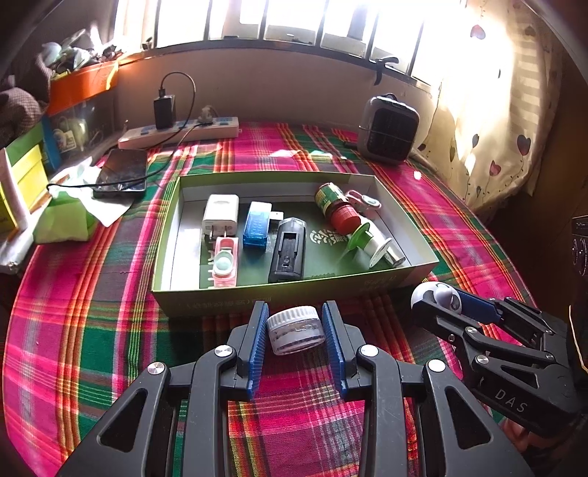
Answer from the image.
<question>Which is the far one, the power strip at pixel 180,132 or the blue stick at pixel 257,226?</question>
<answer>power strip</answer>
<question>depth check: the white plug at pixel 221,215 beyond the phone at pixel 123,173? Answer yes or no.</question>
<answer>no</answer>
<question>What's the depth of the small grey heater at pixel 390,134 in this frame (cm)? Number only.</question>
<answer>36.8</answer>
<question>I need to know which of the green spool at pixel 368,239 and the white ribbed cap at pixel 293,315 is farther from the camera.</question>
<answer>green spool</answer>
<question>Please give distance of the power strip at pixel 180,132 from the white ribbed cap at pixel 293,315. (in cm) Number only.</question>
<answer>41.2</answer>
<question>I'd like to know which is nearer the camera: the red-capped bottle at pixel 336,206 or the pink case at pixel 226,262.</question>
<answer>pink case</answer>
